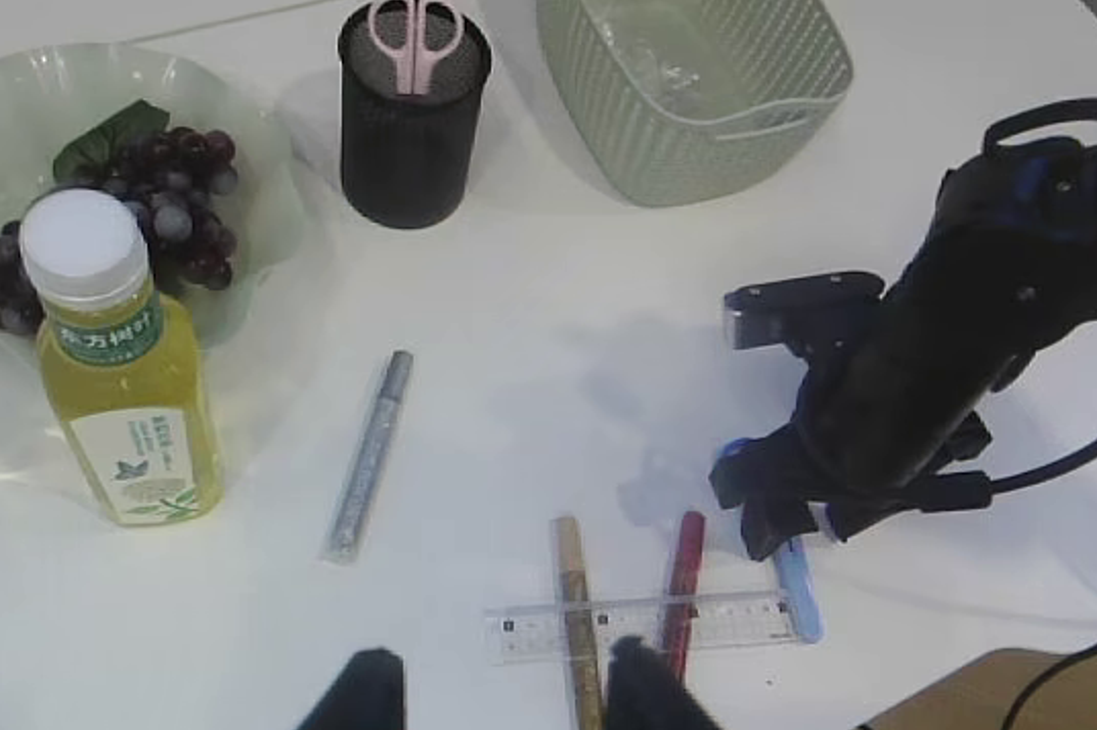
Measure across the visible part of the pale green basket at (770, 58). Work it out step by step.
True span ~ 17.1 cm
Opposite edges: (565, 101), (840, 101)
Span in pixels = 840 - 565 = 275 px
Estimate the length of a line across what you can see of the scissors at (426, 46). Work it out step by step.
True span ~ 4.5 cm
Opposite edges: (377, 46), (457, 46)
Span in pixels = 457 - 377 = 80 px
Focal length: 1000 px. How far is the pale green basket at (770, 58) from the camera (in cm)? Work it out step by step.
Depth = focal length * true span / span in pixels = 1000 * 17.1 / 275 = 62.2 cm
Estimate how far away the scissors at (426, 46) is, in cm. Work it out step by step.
Depth = focal length * true span / span in pixels = 1000 * 4.5 / 80 = 56.2 cm
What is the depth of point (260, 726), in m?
0.483
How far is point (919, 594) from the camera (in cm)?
56.8
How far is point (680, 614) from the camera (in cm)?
53.1
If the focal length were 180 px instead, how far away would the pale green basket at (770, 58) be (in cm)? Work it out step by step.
Depth = focal length * true span / span in pixels = 180 * 17.1 / 275 = 11.2 cm
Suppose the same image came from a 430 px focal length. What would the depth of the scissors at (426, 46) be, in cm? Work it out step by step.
Depth = focal length * true span / span in pixels = 430 * 4.5 / 80 = 24.2 cm
